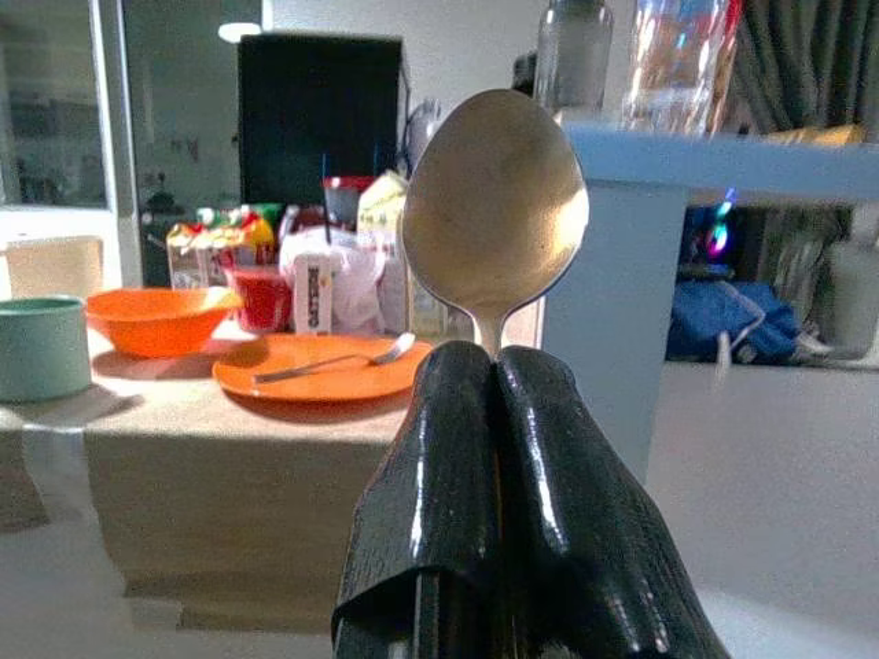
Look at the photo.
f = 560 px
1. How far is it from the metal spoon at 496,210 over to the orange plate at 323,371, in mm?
Approximately 464 mm
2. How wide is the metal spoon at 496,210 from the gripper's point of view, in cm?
Approximately 5 cm
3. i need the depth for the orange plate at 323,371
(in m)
Approximately 0.57 m
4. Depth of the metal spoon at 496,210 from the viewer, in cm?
Approximately 13 cm
